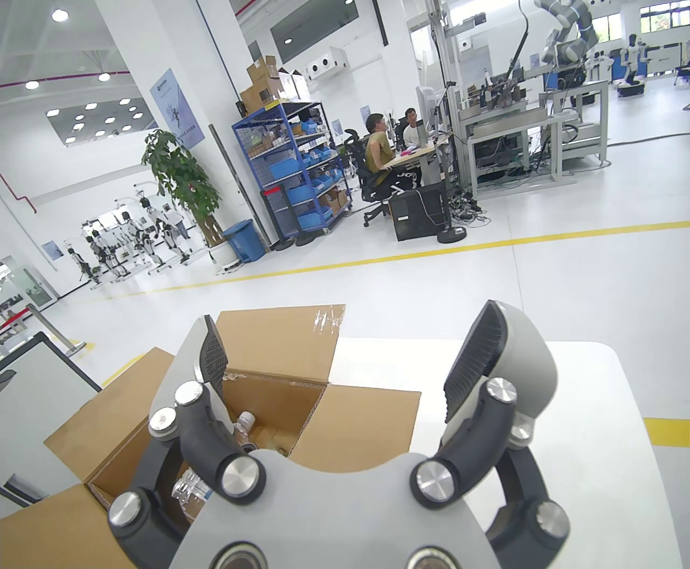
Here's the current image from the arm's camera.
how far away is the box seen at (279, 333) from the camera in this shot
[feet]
About 1.4 feet from the camera.
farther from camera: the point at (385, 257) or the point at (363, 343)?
I think the point at (385, 257).
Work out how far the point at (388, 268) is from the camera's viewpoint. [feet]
Looks like 7.3 feet.
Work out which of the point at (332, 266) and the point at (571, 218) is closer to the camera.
The point at (571, 218) is nearer.
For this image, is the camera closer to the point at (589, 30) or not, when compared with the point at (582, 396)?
No
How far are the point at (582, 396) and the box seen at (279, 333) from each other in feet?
About 1.5 feet.
